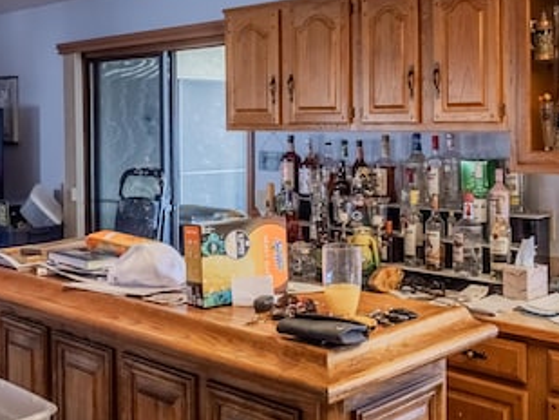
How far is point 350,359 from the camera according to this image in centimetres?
162

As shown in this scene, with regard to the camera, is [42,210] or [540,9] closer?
[540,9]

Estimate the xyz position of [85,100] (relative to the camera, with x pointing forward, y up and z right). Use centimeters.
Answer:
(567, 75, -132)

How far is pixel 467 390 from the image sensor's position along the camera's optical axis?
8.96ft

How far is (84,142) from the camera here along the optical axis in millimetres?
5713

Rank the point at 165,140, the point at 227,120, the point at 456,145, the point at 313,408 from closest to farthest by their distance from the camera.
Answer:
the point at 313,408 < the point at 456,145 < the point at 227,120 < the point at 165,140

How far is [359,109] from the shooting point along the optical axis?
3.33 m

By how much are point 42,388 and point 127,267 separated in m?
0.51

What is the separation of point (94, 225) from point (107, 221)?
11 cm

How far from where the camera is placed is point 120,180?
552 cm

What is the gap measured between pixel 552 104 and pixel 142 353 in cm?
172

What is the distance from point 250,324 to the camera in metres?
1.83

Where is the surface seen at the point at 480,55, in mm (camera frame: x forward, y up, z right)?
(2889, 573, 743)

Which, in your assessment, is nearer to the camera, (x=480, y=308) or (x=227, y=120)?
(x=480, y=308)

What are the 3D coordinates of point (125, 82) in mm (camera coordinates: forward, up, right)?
(5427, 845, -1007)

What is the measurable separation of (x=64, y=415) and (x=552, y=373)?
1496mm

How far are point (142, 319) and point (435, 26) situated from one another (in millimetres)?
1692

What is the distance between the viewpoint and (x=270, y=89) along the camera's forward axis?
373 centimetres

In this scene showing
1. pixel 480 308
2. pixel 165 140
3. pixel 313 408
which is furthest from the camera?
pixel 165 140

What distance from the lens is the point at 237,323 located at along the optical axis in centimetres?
184

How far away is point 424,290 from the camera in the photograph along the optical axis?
3095 millimetres

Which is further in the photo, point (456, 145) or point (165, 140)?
point (165, 140)

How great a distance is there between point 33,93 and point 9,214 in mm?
949
